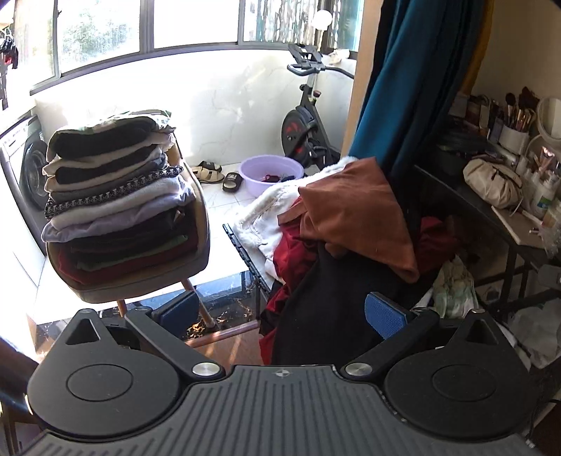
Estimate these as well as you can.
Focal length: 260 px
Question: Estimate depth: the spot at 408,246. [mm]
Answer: 563

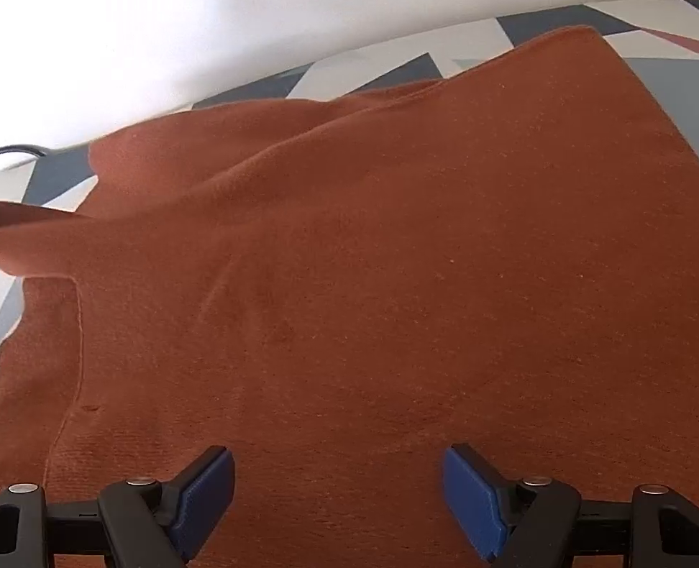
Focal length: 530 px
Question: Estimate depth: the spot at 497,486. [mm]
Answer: 96

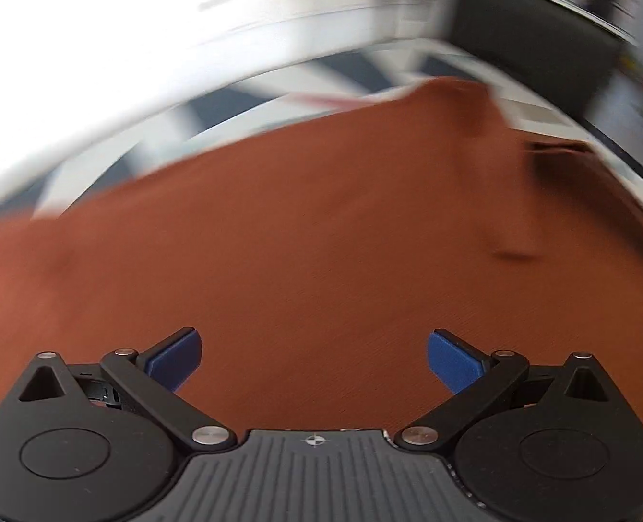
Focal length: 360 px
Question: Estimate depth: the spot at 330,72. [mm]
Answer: 410

